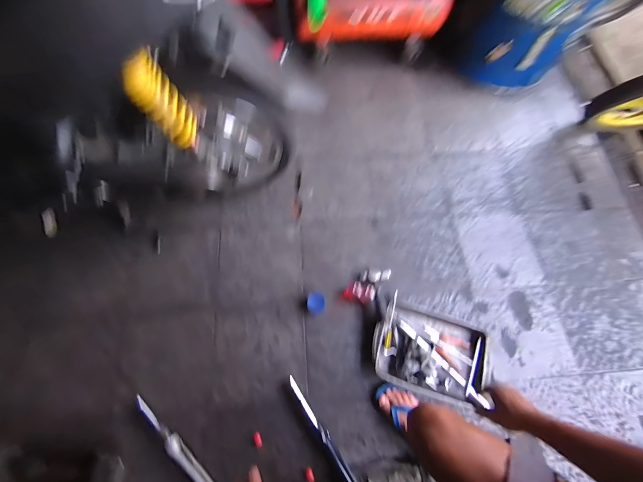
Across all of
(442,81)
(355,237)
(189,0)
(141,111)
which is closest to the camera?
(189,0)

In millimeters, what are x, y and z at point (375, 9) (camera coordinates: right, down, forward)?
(231, -990, 1173)

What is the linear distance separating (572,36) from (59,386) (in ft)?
7.848

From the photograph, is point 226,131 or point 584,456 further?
point 226,131

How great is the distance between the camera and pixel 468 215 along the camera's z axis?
1.059 metres

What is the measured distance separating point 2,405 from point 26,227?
49.7cm

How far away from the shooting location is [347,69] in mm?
1239

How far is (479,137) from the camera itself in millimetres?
1189

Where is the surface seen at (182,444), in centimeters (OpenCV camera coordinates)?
(-39.4, 57.7, 77.7)

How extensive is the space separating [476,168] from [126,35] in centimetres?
124.1

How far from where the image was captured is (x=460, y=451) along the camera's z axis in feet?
1.386

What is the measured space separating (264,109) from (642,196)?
5.023 ft

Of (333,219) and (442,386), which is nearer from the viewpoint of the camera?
(442,386)

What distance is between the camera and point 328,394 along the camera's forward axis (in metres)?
0.843

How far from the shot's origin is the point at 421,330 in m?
0.896

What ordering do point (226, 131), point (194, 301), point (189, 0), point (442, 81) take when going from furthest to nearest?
point (442, 81) > point (194, 301) > point (226, 131) > point (189, 0)

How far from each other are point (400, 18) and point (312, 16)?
418 mm

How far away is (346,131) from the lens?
111.4cm

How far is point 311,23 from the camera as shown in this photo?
106.4 cm

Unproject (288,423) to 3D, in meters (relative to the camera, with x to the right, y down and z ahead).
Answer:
(-0.098, 0.541, 0.814)

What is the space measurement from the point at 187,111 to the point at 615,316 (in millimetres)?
1465

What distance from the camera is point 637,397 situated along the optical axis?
2.852ft
